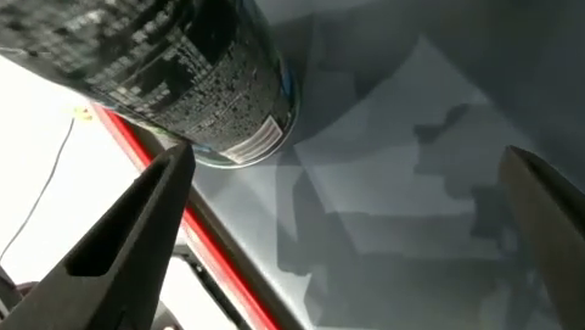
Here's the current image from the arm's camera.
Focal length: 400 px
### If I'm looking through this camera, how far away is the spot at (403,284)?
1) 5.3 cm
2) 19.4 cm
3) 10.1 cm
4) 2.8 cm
2) 19.4 cm

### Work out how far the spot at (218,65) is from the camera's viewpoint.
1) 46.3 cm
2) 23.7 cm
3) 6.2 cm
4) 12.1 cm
4) 12.1 cm

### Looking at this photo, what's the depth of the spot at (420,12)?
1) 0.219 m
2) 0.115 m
1) 0.219 m

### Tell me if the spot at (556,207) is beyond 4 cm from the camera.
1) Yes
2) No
1) Yes

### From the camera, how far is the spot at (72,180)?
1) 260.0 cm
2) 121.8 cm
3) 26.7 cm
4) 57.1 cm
2) 121.8 cm

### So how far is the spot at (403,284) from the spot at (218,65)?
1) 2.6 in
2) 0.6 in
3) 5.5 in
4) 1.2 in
3) 5.5 in

